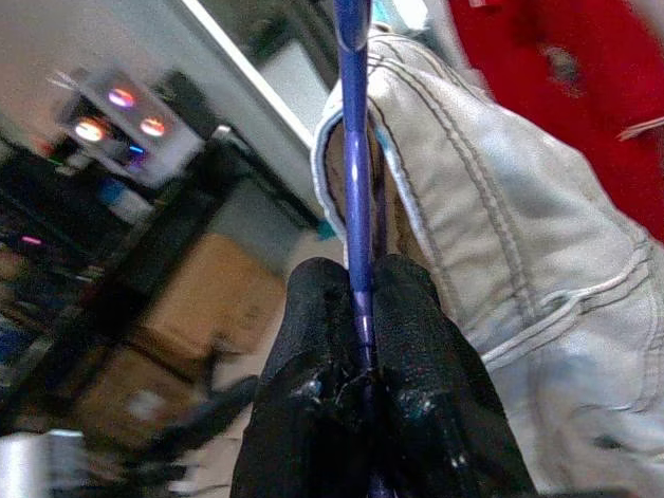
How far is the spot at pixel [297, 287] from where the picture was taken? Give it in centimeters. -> Depth: 8.0 cm.
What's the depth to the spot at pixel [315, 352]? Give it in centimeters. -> Close to 6.5 cm.
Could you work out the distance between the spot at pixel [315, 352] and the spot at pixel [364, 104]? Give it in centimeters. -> I get 4.8 cm.
